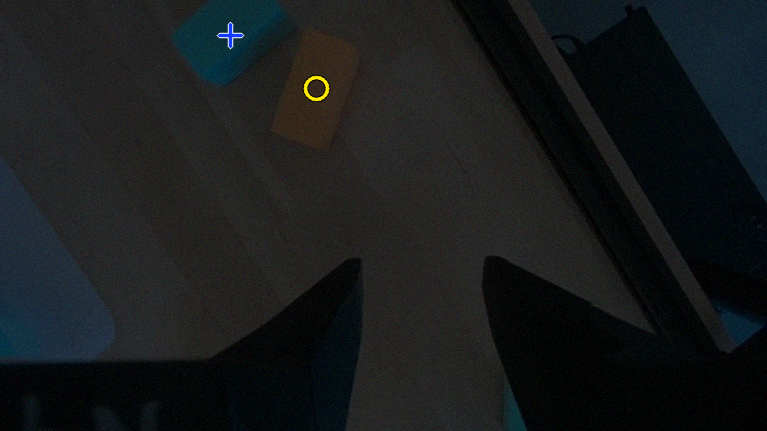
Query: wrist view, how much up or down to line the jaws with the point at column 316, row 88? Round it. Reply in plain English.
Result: 0.05 metres up in the tool frame.
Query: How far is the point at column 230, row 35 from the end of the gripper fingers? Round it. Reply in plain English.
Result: Roughly 0.19 metres.
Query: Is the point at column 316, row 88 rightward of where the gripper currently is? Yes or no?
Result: No
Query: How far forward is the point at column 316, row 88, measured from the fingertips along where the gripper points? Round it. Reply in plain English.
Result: 0.13 metres along the approach axis.
